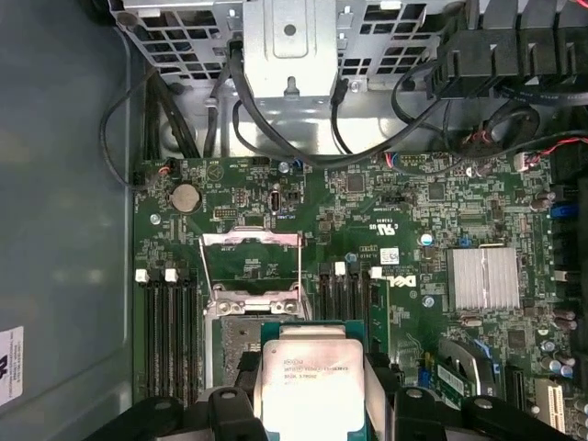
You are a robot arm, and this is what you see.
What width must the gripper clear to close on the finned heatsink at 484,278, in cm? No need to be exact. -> 5 centimeters
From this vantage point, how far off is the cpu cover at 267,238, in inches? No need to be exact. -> 10 inches
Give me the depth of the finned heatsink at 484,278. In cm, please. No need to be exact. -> 25 centimeters
